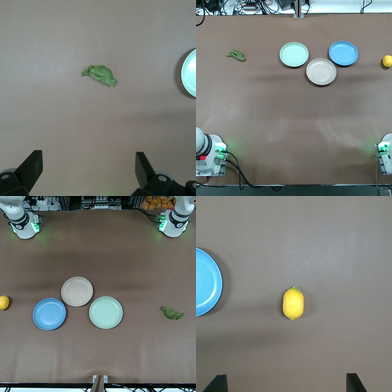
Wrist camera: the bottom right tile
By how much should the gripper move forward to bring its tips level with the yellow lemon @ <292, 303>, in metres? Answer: 0.381 m.
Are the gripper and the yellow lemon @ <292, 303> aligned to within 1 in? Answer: Yes.
